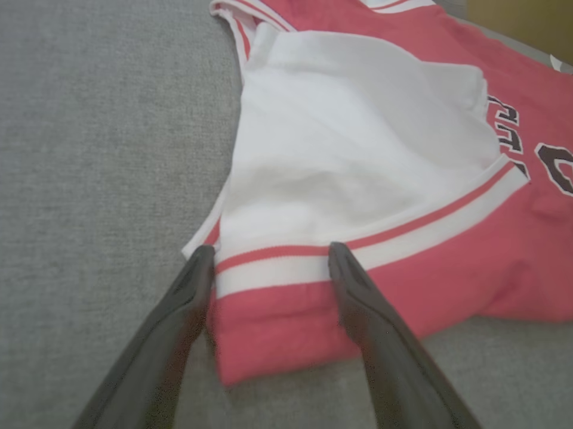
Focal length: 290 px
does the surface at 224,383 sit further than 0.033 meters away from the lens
yep
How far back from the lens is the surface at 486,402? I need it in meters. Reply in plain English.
Relative to the camera, the surface at 486,402 sits at a depth of 0.114 meters.
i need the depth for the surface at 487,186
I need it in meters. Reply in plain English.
The surface at 487,186 sits 0.137 meters from the camera.
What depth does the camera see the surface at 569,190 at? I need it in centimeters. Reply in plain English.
Seen from the camera, the surface at 569,190 lies at a depth of 18.6 centimeters.
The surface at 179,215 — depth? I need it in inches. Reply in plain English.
In this image, the depth of the surface at 179,215 is roughly 4.0 inches.
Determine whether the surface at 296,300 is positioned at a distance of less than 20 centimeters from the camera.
yep
